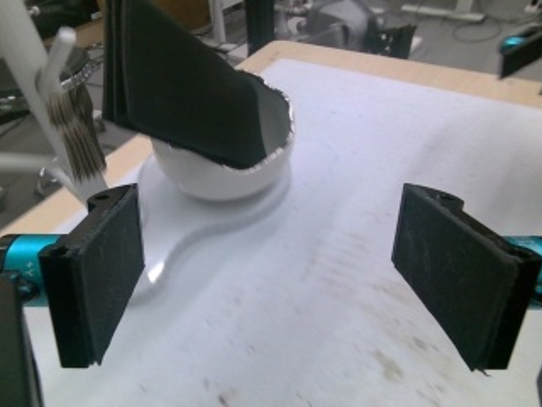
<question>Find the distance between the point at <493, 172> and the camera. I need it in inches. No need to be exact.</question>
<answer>About 16 in.</answer>
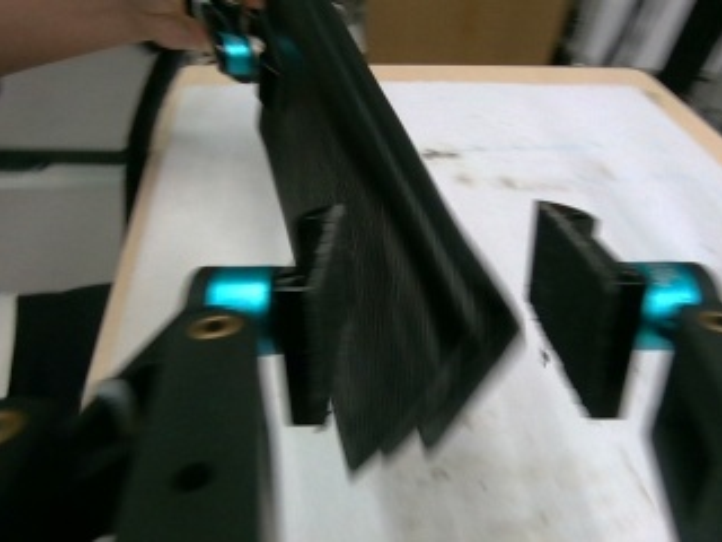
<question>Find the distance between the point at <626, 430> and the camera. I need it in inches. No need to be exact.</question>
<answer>About 10 in.</answer>
